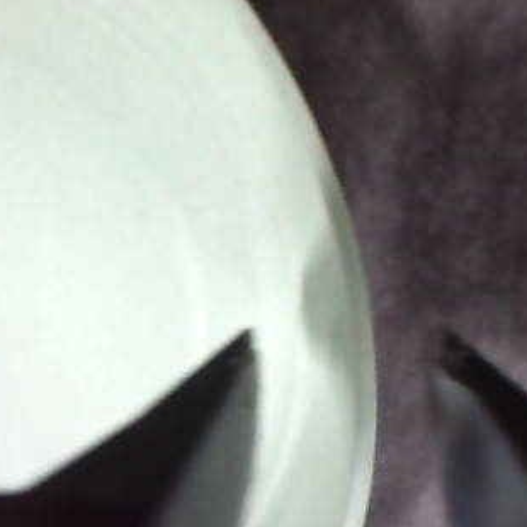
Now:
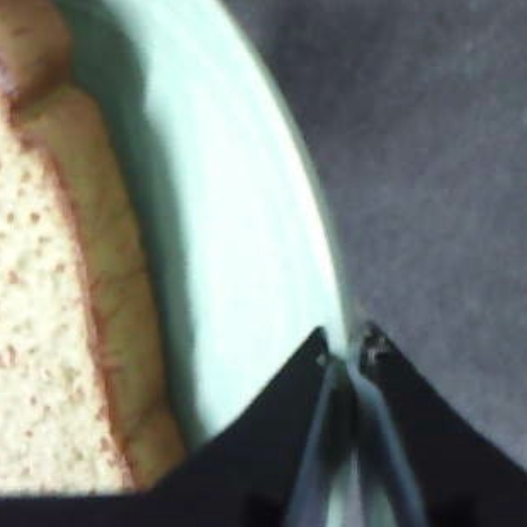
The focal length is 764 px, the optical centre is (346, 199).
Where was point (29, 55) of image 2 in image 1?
out of view
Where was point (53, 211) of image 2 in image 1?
out of view
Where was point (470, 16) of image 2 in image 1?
out of view
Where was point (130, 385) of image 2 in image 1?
out of view
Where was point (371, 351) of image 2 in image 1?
on the gripper
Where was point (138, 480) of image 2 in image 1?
out of view
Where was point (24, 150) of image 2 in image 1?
out of view
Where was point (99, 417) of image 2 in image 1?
out of view
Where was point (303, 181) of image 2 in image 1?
moved
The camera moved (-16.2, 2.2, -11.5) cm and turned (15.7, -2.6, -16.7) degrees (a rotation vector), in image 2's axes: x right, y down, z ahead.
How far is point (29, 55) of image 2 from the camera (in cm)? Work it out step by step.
In image 1: out of view, so can't triangulate
Estimated depth ≈ 15.7 cm
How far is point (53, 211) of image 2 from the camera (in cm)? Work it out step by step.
In image 1: out of view, so can't triangulate
Estimated depth ≈ 15.6 cm
